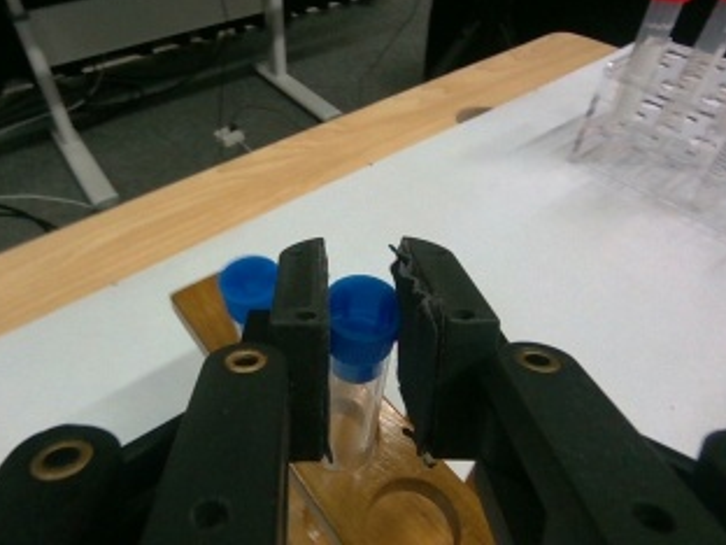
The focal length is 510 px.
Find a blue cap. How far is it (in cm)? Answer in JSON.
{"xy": [359, 294], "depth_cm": 9.5}
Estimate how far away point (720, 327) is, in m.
0.269
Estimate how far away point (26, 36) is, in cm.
129.0
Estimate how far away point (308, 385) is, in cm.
7.8
